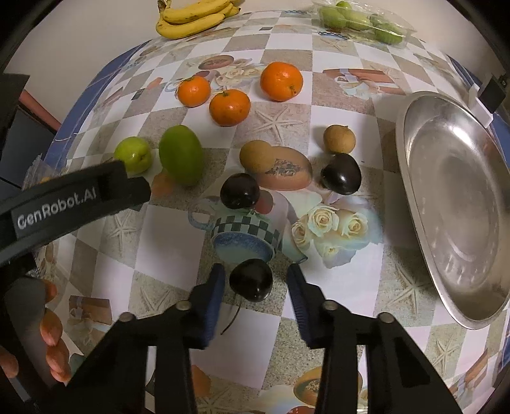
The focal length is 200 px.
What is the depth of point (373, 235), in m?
0.12
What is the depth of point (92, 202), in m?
0.07
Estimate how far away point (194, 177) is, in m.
0.14
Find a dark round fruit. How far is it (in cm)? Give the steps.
Pixel: (239, 191)
Edges: (220, 192), (259, 189)
Size in pixels = √((259 − 220)² + (192 − 189)²) = 39 px
Real size ≈ 2.7 cm
Depth = focal length × real size ÷ size in pixels = 200 × 2.7 ÷ 39 = 13.8 cm
